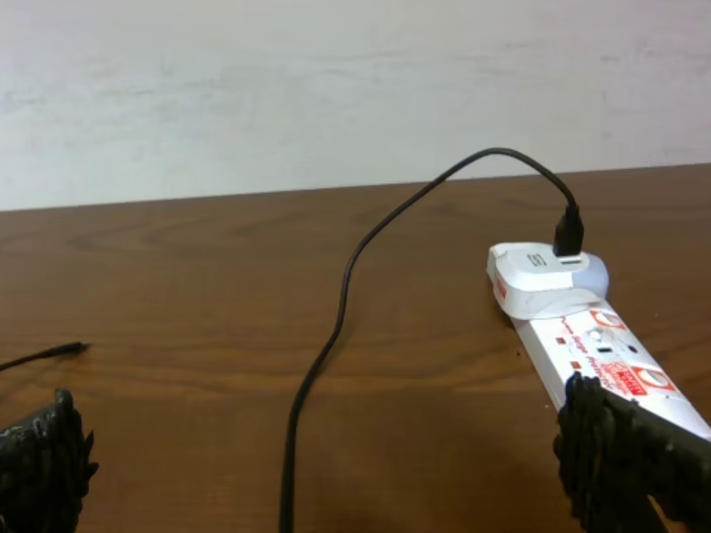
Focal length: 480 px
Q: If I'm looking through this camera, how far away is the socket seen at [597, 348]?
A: Around 31.3 centimetres.
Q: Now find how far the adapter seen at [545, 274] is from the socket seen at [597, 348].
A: Around 5.5 centimetres.
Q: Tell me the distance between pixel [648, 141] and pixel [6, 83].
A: Around 77.0 centimetres.
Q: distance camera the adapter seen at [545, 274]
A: Around 33.0 centimetres.
